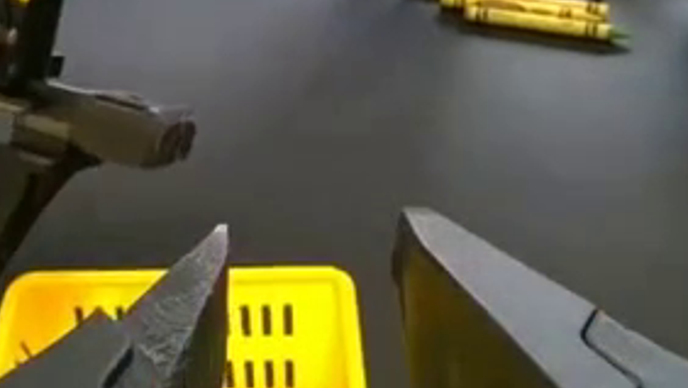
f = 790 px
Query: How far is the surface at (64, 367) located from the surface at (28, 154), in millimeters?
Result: Best guess: 245mm.
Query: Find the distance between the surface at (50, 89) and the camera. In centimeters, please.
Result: Close to 28.0cm.
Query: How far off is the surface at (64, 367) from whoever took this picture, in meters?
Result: Roughly 0.063m.
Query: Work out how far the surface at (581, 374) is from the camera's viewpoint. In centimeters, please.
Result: About 6.7cm from the camera.
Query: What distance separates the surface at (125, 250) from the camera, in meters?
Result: The camera is 0.342m from the surface at (125, 250).
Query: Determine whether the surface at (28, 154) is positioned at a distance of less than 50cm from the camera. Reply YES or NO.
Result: YES
